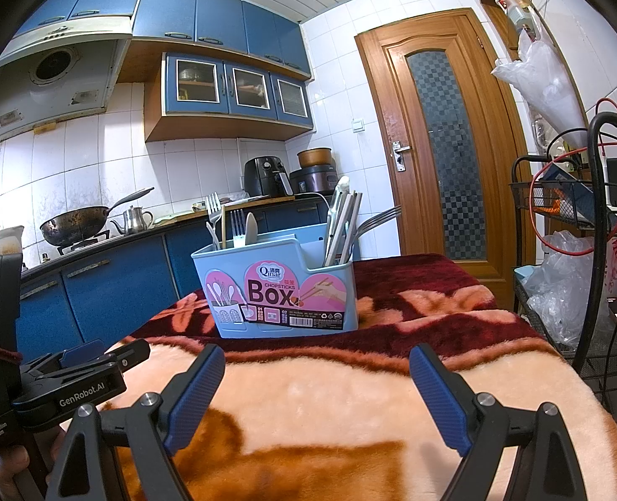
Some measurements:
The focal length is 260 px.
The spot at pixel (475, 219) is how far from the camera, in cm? 119.1 cm
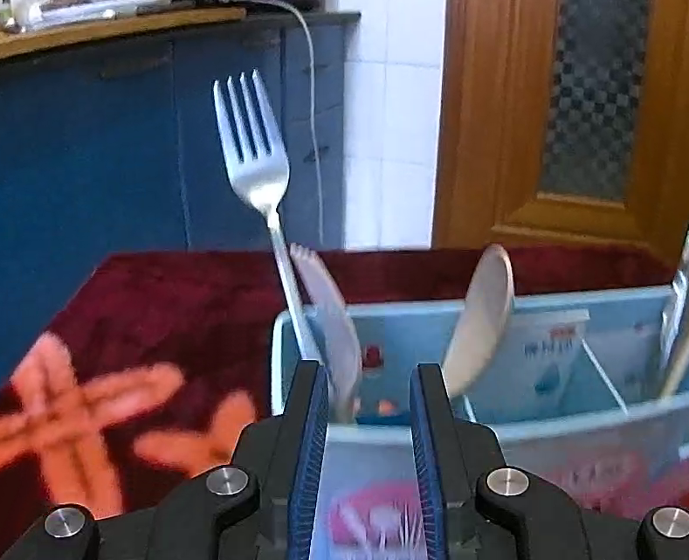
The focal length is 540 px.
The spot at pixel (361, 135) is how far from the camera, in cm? 158.8 cm
